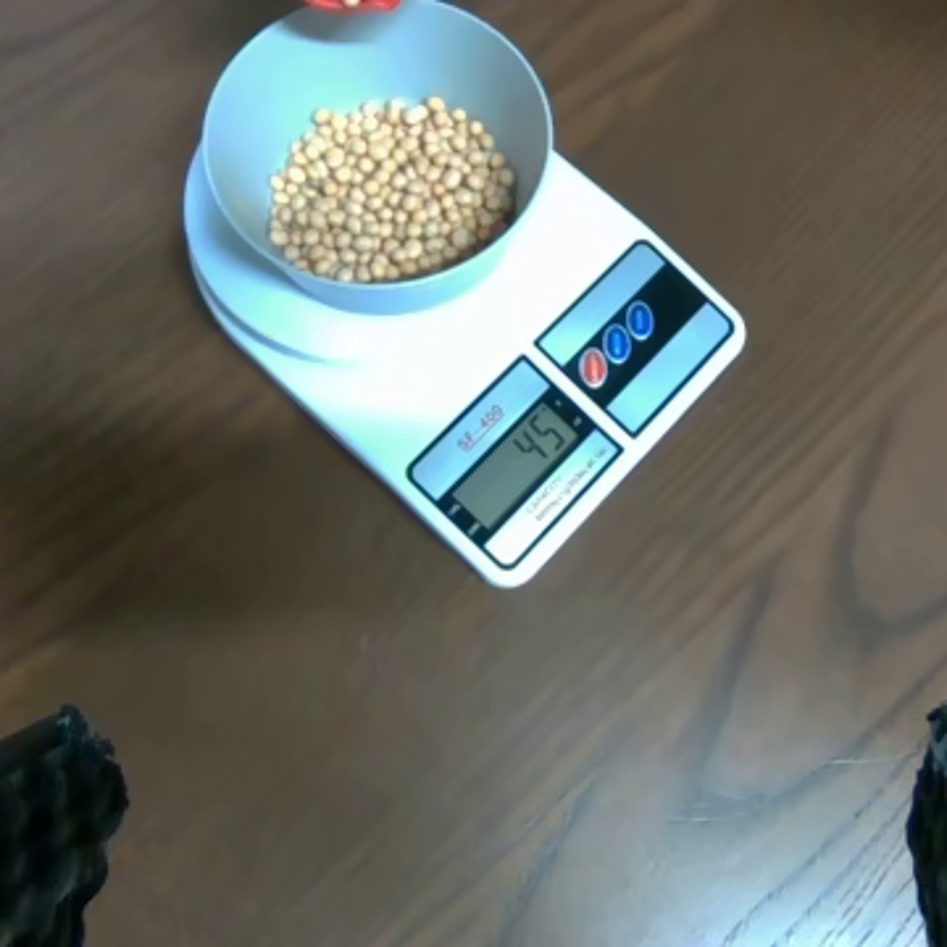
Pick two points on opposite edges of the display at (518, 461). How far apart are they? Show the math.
Real size ≈ 5.2 cm
Endpoints: (468, 512), (561, 419)
Apparent size = sqrt((561 - 468)^2 + (512 - 419)^2) = 132 px
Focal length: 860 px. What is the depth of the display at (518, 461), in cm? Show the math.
Distance from the camera = focal length * real size / apparent size = 860 * 5.2 / 132 = 33.9 cm
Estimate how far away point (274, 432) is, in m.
0.35
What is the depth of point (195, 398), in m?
0.35
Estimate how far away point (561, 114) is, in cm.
39.9
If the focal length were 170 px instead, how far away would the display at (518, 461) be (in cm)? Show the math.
Distance from the camera = focal length * real size / apparent size = 170 * 5.2 / 132 = 6.7 cm
